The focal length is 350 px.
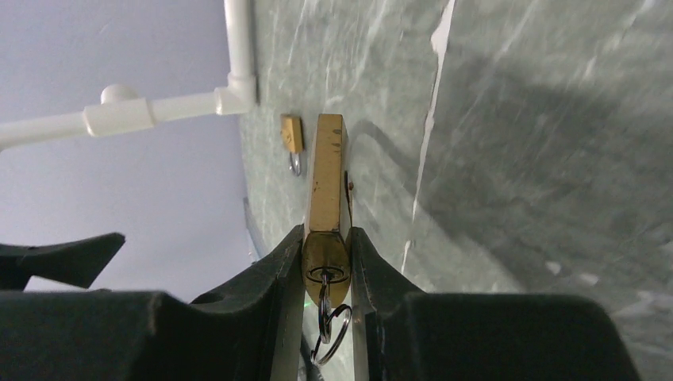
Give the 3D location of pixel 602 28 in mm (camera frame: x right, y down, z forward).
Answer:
(64, -39, 83)

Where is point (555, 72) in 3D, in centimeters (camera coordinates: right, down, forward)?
(6.0, -3.3, 9.6)

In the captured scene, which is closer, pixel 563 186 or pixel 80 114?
pixel 563 186

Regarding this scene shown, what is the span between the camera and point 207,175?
0.679 m

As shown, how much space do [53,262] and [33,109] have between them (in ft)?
0.955

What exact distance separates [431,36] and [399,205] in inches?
3.35

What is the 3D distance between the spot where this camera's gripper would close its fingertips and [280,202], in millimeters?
305

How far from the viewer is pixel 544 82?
0.324 ft

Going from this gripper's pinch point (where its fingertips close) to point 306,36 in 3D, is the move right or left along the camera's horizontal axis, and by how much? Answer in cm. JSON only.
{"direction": "left", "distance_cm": 2.1}

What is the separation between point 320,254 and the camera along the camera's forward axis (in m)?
0.108

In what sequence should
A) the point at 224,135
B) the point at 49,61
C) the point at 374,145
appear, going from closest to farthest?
the point at 374,145
the point at 49,61
the point at 224,135

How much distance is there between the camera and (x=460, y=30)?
123 millimetres

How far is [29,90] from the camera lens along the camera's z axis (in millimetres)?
487

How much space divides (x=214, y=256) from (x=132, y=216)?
0.206 metres

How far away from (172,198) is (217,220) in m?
0.109

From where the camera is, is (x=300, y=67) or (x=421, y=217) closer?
(x=421, y=217)

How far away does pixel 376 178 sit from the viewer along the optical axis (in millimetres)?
201

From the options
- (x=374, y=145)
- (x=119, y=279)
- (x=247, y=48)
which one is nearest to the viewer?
(x=374, y=145)

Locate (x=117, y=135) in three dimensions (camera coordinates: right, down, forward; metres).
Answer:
(-0.375, -0.089, 0.570)

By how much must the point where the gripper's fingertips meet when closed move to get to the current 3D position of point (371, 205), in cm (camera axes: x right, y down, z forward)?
(2.4, -0.8, 6.4)

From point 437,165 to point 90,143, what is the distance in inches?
24.14

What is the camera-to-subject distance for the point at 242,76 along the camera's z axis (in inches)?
15.92

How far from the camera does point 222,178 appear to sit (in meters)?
0.698

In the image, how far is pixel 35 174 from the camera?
545 millimetres

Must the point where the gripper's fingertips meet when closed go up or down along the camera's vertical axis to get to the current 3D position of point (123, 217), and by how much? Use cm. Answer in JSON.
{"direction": "down", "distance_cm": 3.5}

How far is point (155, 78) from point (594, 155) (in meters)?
0.612

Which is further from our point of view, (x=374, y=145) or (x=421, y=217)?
(x=374, y=145)
